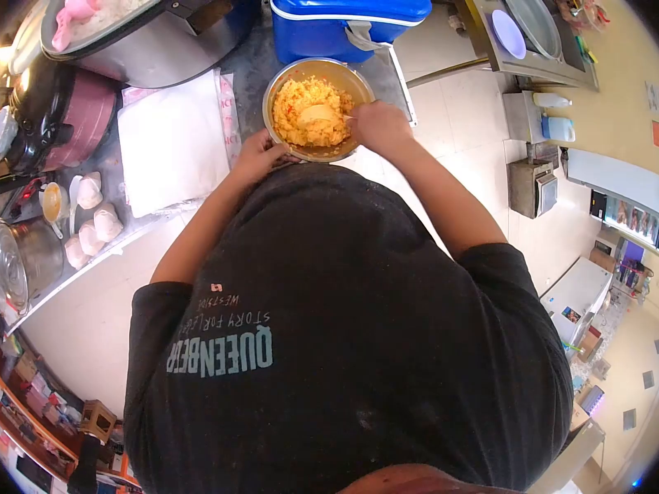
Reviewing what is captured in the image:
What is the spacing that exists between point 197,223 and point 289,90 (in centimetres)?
31.4

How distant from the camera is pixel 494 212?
1784 mm

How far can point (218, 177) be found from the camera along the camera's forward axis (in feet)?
1.542

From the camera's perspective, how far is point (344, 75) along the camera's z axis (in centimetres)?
43.3

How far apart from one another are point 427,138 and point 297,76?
130.4 centimetres

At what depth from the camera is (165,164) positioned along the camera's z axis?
0.438 metres

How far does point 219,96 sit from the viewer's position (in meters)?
0.433

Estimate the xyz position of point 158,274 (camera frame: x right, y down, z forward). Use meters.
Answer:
(-0.261, 0.042, 0.323)

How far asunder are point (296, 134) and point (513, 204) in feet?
7.201

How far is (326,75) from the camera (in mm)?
458

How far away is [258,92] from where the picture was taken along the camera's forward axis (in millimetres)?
455

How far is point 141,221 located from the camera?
17.91 inches

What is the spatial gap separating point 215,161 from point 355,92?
32.3 cm

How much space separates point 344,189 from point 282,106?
0.921 ft

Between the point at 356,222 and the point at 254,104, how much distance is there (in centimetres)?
38.9

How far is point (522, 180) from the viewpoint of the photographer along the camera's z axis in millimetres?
1584

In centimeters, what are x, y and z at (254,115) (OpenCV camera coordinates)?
(-15.6, -27.5, 46.2)

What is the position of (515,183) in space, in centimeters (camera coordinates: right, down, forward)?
(156.7, -53.2, 166.9)
